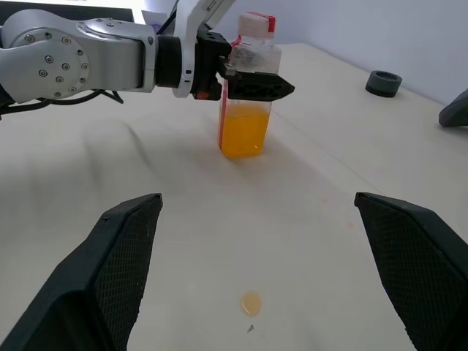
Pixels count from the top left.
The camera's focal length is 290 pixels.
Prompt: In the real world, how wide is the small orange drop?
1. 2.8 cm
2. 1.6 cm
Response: 2

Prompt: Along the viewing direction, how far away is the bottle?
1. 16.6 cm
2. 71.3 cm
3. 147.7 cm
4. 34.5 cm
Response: 4

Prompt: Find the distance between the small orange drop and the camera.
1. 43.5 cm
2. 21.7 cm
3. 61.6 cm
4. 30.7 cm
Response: 2

